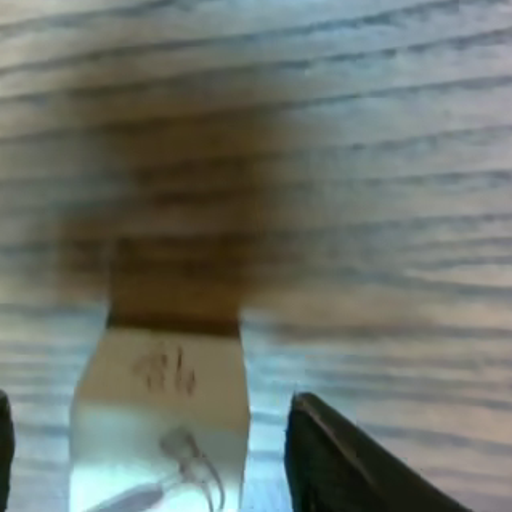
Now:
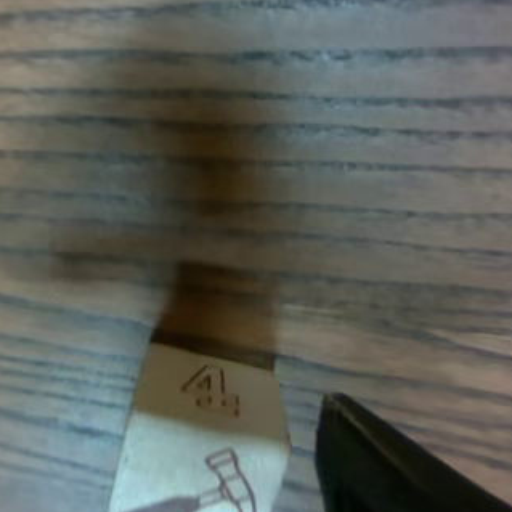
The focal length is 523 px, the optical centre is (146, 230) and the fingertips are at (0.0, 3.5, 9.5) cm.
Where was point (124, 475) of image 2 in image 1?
[79, 472]
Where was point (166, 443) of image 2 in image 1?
[117, 433]
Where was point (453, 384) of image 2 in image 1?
[434, 325]
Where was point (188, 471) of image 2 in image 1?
[144, 457]
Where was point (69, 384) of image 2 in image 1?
[36, 383]
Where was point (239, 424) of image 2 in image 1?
[193, 403]
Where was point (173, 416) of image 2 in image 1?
[122, 403]
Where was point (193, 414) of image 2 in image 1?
[143, 399]
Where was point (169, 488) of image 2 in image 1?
[127, 478]
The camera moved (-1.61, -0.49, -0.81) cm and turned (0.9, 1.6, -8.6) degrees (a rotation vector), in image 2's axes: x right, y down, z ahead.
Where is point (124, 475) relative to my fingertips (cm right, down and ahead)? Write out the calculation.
Same point in image 1: (79, 472)
Lens distortion: small
With the camera's turn undone = (79, 472) rotated by (-0.9, -1.6, 8.6) degrees = (27, 469)
Disparity in x = 27 - 124 = -97 px
Pixels from centre = 27 - 146 = -119 px
Depth = (focal length · move right - pixels from centre · move ahead) / disparity = (523 · (-1.61) - (-119) · (-0.81)) / (-97) = (-842.03 - 96.39) / (-97) = -938.42 / (-97) = 9.7 cm
Right of the camera = (x - centre x) · depth / focal length = (124 - 146) · 9.7 / 523 = -0.4 cm
Down from the camera = (y - centre y) · depth / focal length = (475 - 230) · 9.7 / 523 = 4.5 cm
From the fingertips = (right, down, depth) - fingertips = (-0.4, 4.5, 9.7) - (0.0, 3.5, 9.5) = (-0.4, 1.0, 0.2) cm
Between the fingers? maybe
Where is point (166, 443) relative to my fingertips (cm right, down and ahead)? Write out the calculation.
Same point in image 1: (117, 433)
Lens distortion: small
With the camera's turn undone = (117, 433) rotated by (-0.9, -1.6, 8.6) degrees = (71, 435)
Disparity in x = 71 - 166 = -95 px
Pixels from centre = 71 - 146 = -75 px
Depth = (focal length · move right - pixels from centre · move ahead) / disparity = (523 · (-1.61) - (-75) · (-0.81)) / (-95) = (-842.03 - 60.75) / (-95) = -902.78 / (-95) = 9.5 cm
Right of the camera = (x - centre x) · depth / focal length = (166 - 146) · 9.5 / 523 = 0.4 cm
Down from the camera = (y - centre y) · depth / focal length = (443 - 230) · 9.5 / 523 = 3.9 cm
From the fingertips = (right, down, depth) - fingertips = (0.4, 3.9, 9.5) - (0.0, 3.5, 9.5) = (0.4, 0.4, 0.0) cm
Between the fingers? yes
